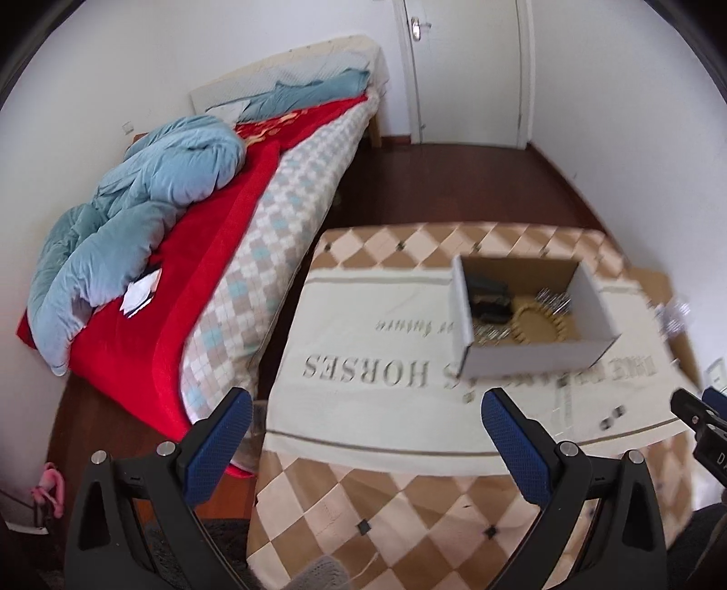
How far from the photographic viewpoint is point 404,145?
1908 mm

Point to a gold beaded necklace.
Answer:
(545, 322)

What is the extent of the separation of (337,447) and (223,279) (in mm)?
313

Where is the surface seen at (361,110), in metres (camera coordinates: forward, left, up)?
(1.124, 0.023, 0.973)

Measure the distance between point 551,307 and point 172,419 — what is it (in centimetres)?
55.7

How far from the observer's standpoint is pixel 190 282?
38.3 centimetres

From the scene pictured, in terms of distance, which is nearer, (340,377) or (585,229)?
(340,377)

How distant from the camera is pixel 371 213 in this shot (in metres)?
1.314

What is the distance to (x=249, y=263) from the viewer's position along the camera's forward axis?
0.442 m

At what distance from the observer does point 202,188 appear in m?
0.545

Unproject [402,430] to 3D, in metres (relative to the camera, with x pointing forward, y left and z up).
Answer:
(0.262, -0.037, -0.124)

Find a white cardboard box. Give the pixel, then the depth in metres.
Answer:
[536, 354], 0.237 metres

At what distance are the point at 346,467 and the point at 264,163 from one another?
0.715m

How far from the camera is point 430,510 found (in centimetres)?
20.5

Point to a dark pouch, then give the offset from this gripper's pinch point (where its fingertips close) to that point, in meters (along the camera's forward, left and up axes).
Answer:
(489, 295), offset (0.171, -0.143, 0.049)

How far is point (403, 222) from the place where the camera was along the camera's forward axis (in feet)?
4.052

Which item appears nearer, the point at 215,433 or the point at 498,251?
the point at 215,433

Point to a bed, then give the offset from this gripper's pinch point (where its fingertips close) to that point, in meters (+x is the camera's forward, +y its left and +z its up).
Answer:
(218, 254), offset (0.296, 0.252, 0.126)

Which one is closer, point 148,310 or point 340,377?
point 340,377

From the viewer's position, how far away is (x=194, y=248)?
0.440 m

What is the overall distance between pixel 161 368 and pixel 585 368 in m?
0.547

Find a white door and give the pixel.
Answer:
(468, 68)
